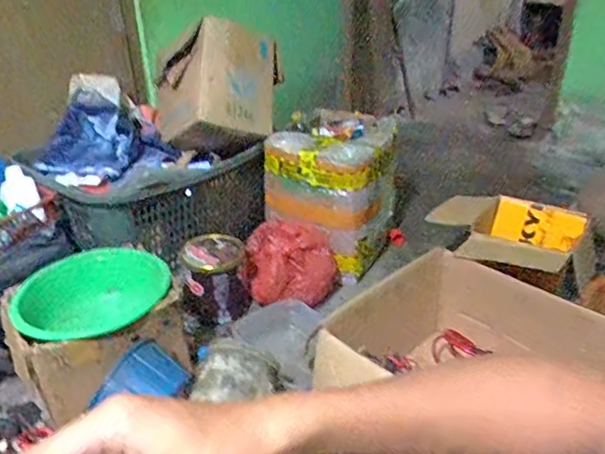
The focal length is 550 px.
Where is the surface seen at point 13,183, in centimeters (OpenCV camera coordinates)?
(-59.8, -9.1, 113.6)

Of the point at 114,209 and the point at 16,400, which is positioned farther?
the point at 114,209

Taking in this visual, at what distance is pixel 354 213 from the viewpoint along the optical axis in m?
1.278

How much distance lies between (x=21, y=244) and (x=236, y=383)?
1.830 ft

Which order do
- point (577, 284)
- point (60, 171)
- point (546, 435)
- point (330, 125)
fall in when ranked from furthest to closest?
point (330, 125) → point (60, 171) → point (577, 284) → point (546, 435)

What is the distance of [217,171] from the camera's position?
1302mm

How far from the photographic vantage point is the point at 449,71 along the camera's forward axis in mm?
1123

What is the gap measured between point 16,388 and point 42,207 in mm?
366

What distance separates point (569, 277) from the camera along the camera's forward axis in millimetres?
1040

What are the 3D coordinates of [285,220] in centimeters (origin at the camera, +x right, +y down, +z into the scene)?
(-4.2, -1.5, 134.1)

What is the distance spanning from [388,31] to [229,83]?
0.414 m

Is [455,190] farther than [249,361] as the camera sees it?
Yes

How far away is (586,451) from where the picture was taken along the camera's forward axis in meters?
0.326

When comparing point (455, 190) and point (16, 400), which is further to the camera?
point (455, 190)

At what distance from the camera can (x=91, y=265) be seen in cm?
105.6

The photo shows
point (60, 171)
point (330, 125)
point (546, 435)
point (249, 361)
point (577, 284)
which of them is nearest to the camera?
point (546, 435)

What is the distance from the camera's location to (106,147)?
1348mm

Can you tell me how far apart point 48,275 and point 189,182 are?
1.228 feet

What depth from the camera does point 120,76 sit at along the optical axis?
1494 mm

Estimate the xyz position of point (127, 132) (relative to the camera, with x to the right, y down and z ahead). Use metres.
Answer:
(-0.435, -0.235, 1.366)

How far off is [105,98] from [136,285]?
1.874 ft

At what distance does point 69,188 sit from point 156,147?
0.291 meters

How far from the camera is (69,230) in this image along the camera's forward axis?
117.6 centimetres
